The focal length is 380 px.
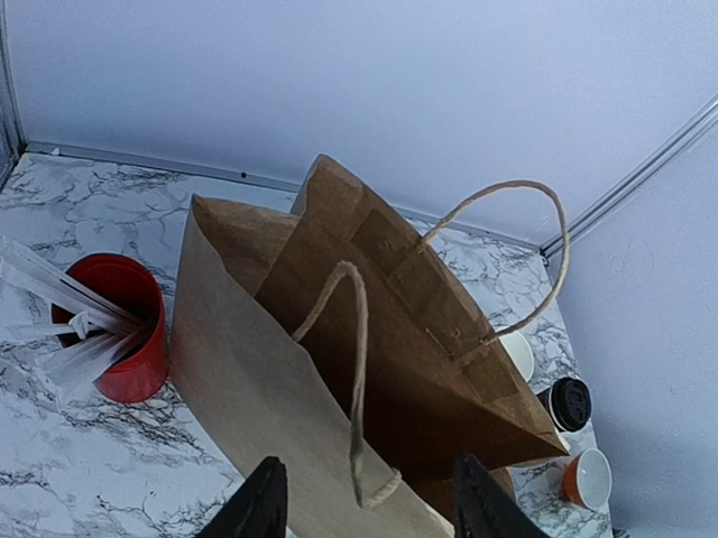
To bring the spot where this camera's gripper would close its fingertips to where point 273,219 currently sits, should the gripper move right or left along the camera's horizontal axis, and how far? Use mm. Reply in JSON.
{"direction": "left", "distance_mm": 51}

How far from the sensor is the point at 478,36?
0.444m

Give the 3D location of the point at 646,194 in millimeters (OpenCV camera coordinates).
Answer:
(633, -184, 680)

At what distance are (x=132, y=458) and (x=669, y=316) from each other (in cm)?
92.9

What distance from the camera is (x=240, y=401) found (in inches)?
9.06

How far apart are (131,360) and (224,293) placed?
0.538ft

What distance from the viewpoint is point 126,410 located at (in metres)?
0.354

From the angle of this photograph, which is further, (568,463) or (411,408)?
(568,463)

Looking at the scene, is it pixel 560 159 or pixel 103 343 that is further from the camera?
pixel 560 159

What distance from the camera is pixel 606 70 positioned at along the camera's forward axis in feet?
1.576

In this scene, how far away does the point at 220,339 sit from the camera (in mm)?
202

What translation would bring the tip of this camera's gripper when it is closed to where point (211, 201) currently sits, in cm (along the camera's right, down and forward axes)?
(-8.0, -9.2, 8.8)

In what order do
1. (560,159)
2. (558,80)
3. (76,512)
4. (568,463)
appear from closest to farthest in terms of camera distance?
(76,512) < (558,80) < (568,463) < (560,159)

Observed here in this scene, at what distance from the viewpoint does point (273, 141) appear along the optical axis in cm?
57.7

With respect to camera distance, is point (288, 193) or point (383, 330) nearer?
point (383, 330)

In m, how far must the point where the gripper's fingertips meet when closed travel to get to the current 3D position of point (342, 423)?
0.068

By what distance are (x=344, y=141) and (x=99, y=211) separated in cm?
40.0

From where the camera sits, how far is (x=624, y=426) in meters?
0.648

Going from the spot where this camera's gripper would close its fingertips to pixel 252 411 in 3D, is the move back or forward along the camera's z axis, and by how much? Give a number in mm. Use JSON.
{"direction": "forward", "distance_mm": 130}

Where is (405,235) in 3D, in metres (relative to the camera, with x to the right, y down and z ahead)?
(0.025, -0.026, 0.241)

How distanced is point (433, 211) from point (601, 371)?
21.00 inches

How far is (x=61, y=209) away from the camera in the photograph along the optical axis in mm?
423

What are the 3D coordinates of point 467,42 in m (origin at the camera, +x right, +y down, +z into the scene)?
(0.143, -0.331, 0.453)

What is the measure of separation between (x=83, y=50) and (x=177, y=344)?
449mm

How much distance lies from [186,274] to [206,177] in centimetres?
42.0

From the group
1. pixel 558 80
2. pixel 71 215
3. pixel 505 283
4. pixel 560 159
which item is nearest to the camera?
pixel 71 215

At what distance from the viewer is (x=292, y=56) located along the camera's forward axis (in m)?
0.453
